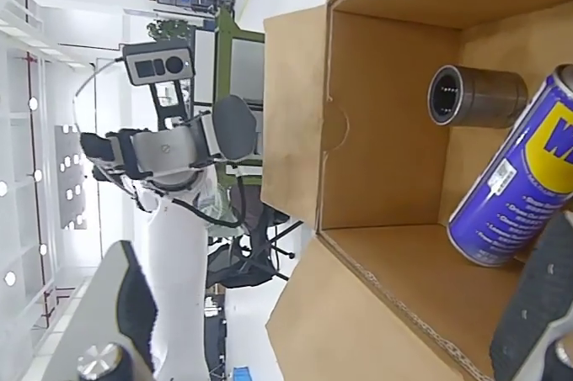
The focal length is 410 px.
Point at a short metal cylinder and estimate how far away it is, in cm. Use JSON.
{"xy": [478, 95], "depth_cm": 33.1}
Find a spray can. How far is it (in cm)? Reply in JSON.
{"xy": [522, 175], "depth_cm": 28.2}
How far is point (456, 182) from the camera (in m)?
0.454
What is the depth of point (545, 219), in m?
0.299
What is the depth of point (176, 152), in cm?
39.0
